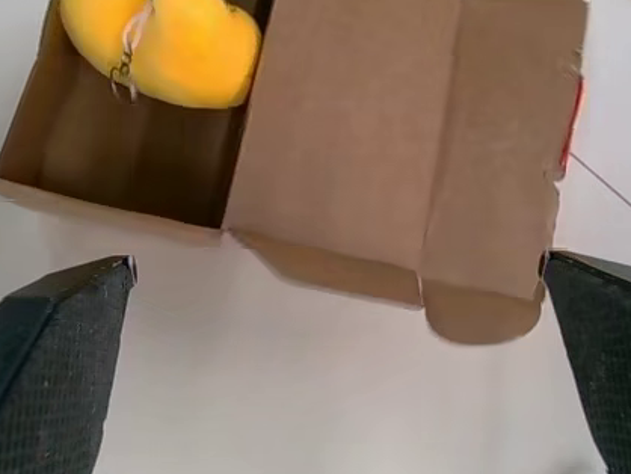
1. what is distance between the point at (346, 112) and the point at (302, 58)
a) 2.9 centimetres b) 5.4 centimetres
a)
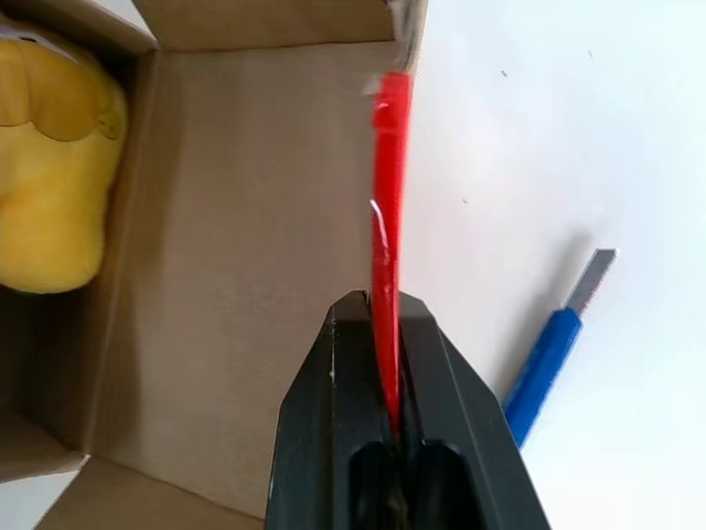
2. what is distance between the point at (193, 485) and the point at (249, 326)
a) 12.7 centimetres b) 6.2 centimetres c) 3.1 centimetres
b)
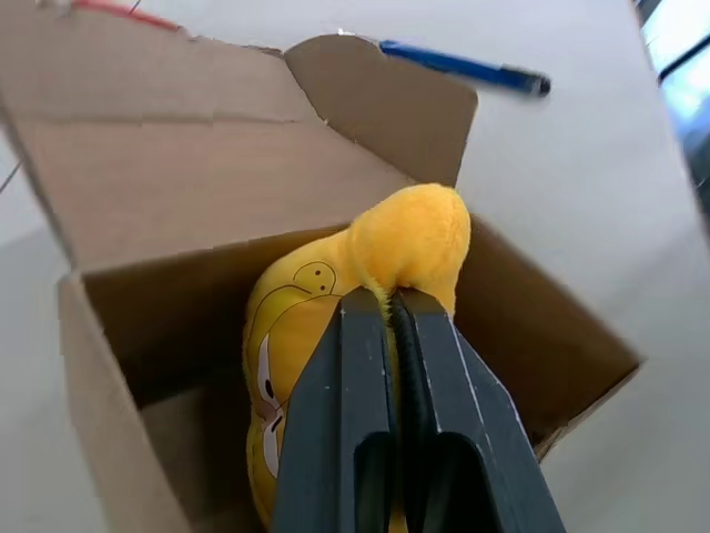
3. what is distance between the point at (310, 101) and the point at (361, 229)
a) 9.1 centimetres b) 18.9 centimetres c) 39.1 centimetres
b)
